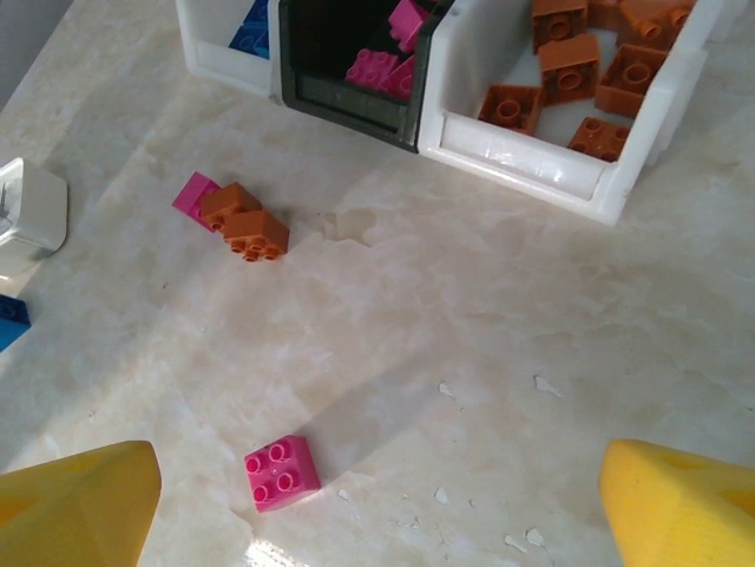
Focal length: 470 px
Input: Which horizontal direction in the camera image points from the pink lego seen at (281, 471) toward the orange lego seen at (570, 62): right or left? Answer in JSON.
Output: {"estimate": "right"}
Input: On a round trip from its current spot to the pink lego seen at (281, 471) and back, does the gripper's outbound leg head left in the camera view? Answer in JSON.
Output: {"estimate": "yes"}
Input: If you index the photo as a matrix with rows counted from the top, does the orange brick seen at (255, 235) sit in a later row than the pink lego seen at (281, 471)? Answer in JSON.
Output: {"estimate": "no"}
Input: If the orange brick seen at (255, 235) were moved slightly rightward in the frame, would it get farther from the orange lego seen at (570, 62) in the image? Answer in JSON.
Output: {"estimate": "no"}
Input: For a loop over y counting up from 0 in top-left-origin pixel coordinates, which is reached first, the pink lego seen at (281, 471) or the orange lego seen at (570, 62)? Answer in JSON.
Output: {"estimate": "the orange lego"}
